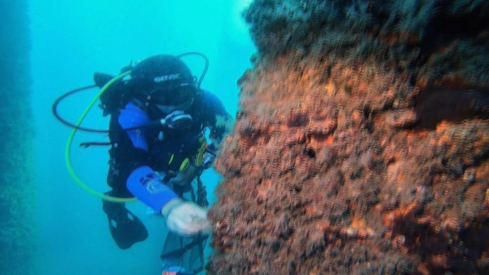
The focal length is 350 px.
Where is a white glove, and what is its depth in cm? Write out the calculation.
Location: (186, 218)
Endpoints: (161, 209), (210, 228)
Apparent size = sqrt((210 - 161)^2 + (228 - 209)^2) = 53 px
Actual size ≈ 16.6 cm
Depth = focal length * actual size / apparent size = 350 * 16.6 / 53 = 109.6 cm
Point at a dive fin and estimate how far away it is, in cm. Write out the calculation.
Location: (124, 225)
Endpoints: (104, 200), (136, 241)
Apparent size = sqrt((136 - 104)^2 + (241 - 200)^2) = 52 px
Actual size ≈ 30.9 cm
Depth = focal length * actual size / apparent size = 350 * 30.9 / 52 = 208.0 cm
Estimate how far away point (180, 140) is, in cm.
184.4
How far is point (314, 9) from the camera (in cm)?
75.0
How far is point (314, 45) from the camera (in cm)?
76.4
